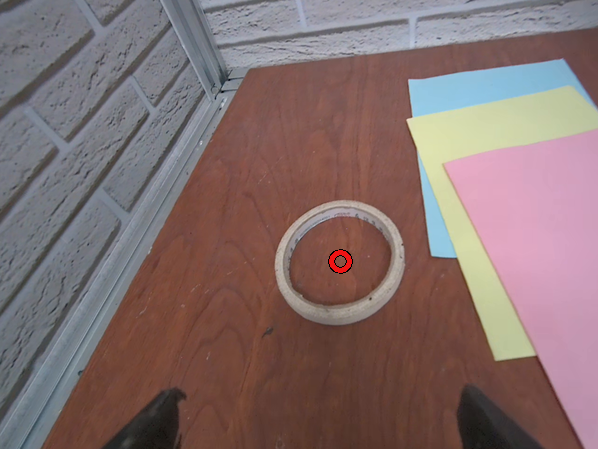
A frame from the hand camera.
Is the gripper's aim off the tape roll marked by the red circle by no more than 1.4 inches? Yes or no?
no
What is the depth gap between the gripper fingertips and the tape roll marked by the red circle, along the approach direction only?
5.3 inches
